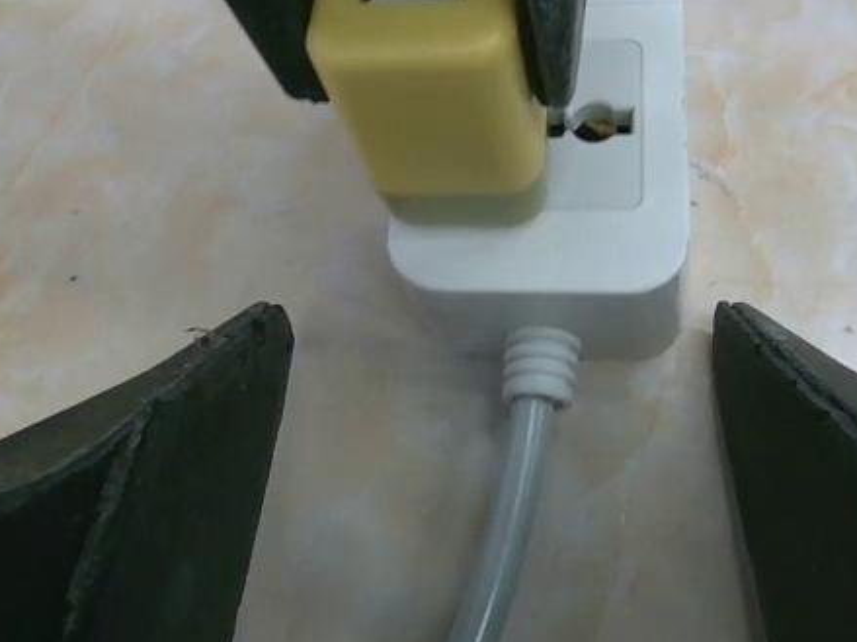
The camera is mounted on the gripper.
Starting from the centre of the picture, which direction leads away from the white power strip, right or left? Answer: left
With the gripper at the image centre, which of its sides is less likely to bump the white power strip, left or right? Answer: left
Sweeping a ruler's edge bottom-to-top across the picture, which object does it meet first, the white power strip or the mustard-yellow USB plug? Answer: the white power strip
